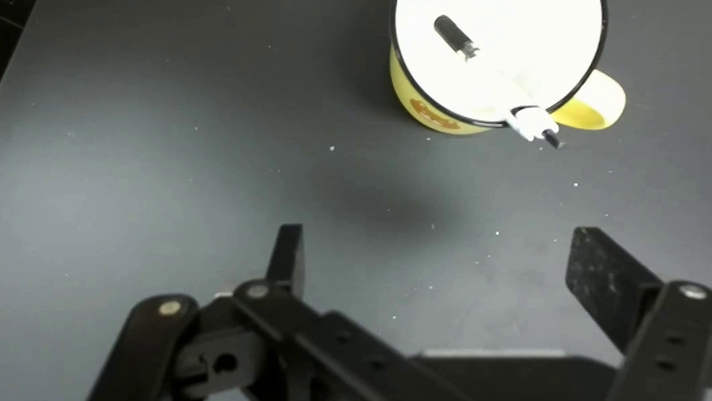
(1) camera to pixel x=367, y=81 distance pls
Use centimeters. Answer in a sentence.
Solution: The camera is separated from pixel x=367, y=81 by 30.5 cm.
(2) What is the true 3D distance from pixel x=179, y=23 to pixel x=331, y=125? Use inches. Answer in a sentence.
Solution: The 3D distance between pixel x=179, y=23 and pixel x=331, y=125 comes to 4.5 in.
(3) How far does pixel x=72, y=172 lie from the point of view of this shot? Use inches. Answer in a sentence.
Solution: The distance from the camera to pixel x=72, y=172 is 12.1 in.
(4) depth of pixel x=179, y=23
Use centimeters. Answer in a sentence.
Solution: The range from the camera to pixel x=179, y=23 is 30.4 cm.
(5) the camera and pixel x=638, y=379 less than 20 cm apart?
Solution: yes
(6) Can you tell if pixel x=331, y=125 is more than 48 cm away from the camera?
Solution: no
